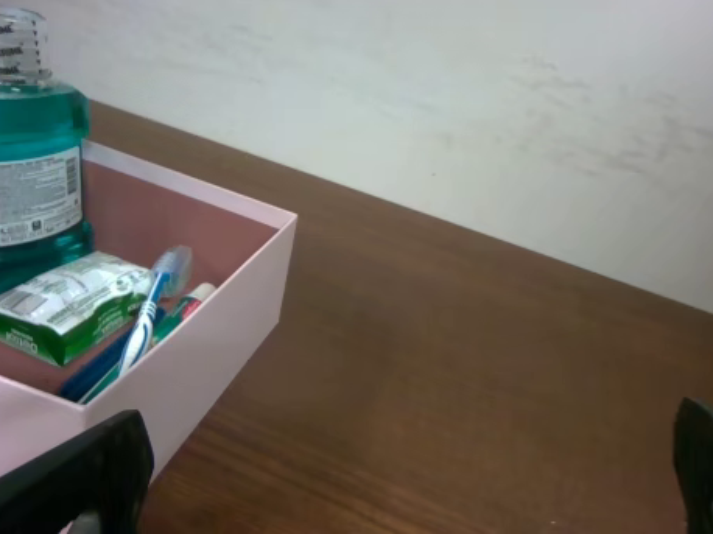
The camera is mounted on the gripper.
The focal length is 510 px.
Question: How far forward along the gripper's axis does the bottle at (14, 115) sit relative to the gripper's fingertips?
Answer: Approximately 8.6 inches.

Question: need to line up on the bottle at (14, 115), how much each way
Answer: Shift 8.5 inches left and 0.9 inches up.

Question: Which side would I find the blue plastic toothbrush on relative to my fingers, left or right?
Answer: I'd say left.

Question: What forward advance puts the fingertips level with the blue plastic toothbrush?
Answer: The blue plastic toothbrush: 9.1 inches.

